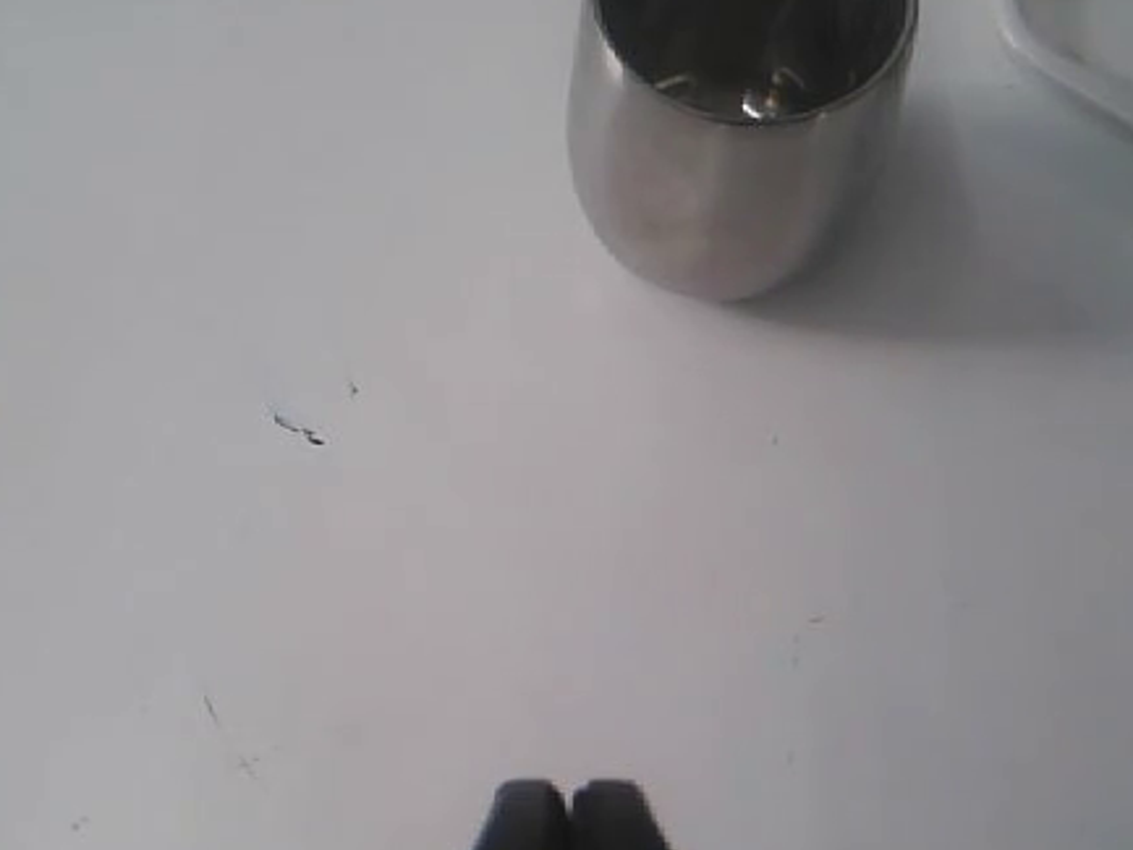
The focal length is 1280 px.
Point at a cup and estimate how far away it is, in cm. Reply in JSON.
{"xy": [736, 87], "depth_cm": 31.7}
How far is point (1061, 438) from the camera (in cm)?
30.8
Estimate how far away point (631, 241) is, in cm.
28.8
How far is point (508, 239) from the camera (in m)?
0.327
